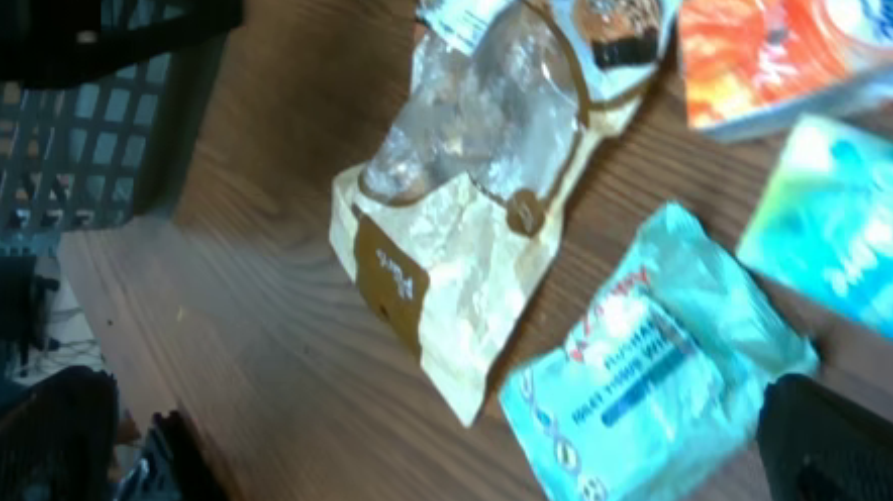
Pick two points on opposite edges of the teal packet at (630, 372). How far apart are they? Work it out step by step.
Actual size ≈ 6.4 cm
Endpoints: (580, 322), (720, 462)
Size in the image = √((720 - 580)² + (462 - 322)²) = 198 px
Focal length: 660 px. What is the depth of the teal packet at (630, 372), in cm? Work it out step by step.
Depth = focal length × actual size / size in the image = 660 × 6.4 / 198 = 21.3 cm
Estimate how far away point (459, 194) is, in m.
0.310
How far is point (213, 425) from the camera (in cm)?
48.1
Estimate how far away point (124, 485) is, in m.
0.487
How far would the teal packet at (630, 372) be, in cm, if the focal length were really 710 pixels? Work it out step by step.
Depth = focal length × actual size / size in the image = 710 × 6.4 / 198 = 22.9 cm
